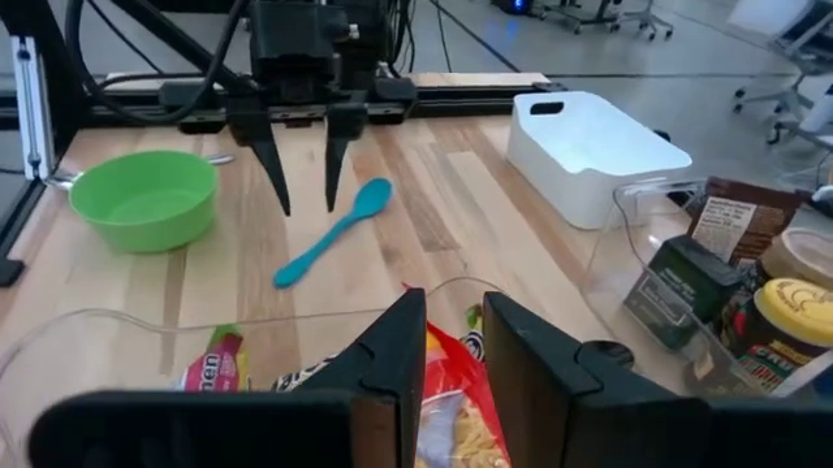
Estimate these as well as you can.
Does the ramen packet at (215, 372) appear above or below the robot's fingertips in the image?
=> below
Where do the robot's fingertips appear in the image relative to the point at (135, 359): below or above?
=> above
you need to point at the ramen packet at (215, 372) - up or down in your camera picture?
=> down
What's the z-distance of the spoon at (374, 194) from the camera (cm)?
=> 47.8
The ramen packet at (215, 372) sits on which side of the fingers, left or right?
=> left
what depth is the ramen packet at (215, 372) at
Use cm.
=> 21.1
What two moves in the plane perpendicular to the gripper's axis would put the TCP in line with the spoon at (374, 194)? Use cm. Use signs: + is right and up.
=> [-5.9, -6.8]
